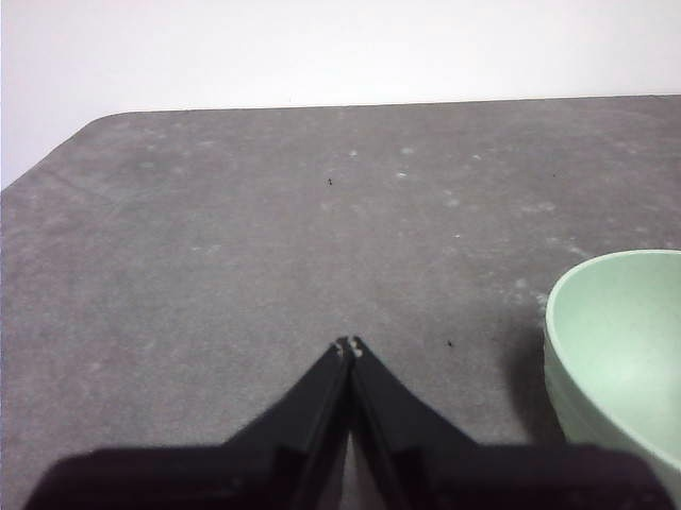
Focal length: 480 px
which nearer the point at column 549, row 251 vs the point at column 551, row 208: point at column 549, row 251
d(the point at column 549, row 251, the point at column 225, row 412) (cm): 28.0
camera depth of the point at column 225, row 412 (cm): 26.5
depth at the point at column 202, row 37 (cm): 70.3
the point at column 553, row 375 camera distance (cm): 20.4
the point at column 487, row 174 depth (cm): 52.9
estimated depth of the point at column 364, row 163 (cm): 56.6
